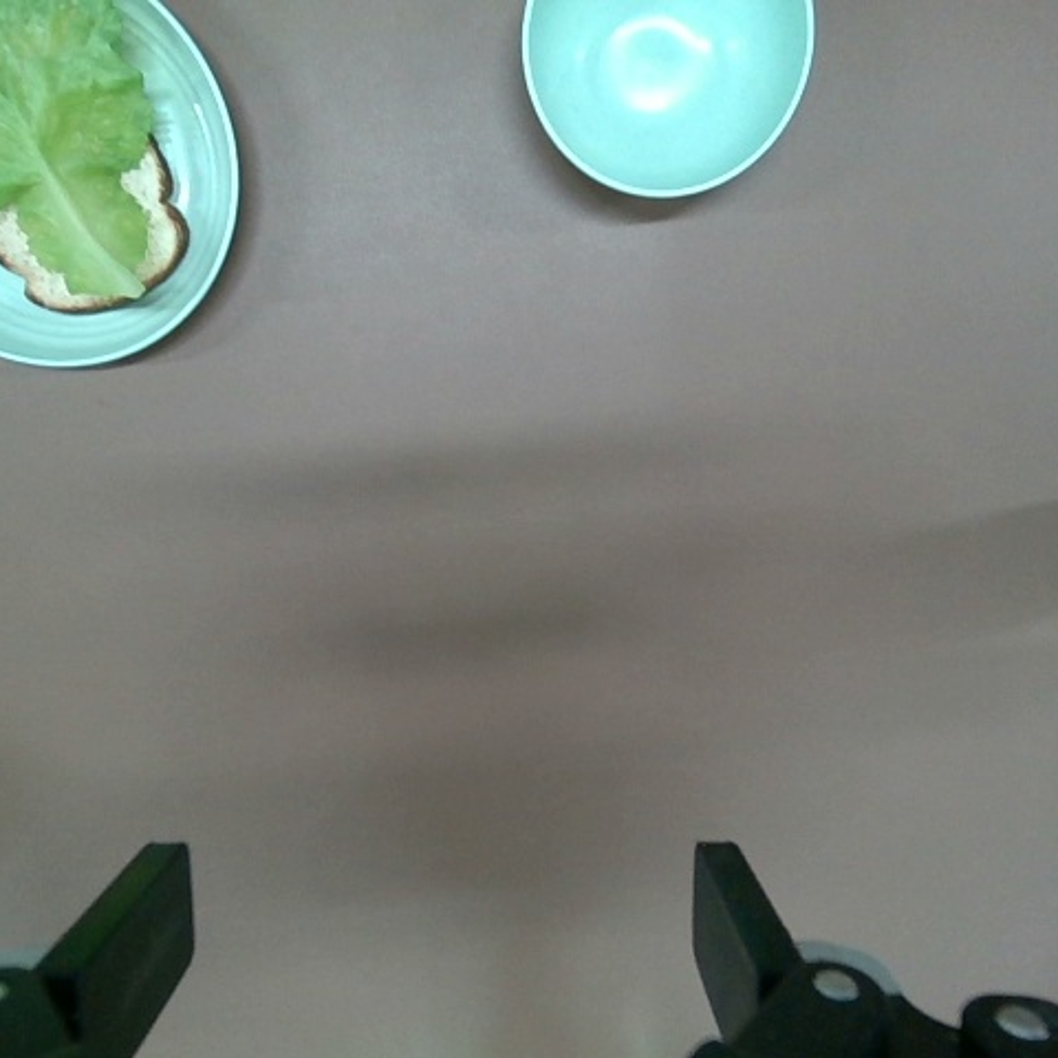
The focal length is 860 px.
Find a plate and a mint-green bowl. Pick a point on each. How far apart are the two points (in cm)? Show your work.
Plate: at (206, 155), depth ≈ 43.7 cm
Mint-green bowl: at (668, 89), depth ≈ 43.4 cm
Gap in the image plane ≈ 24.0 cm
Depth gap = 43.7 − 43.4 = 0.3 cm
Straight-line distance = √(gap in the image plane² + depth gap²) = √(24.0² + 0.3²) = 24.0 cm
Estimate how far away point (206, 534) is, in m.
0.50
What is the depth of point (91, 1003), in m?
0.12
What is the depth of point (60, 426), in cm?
48.2
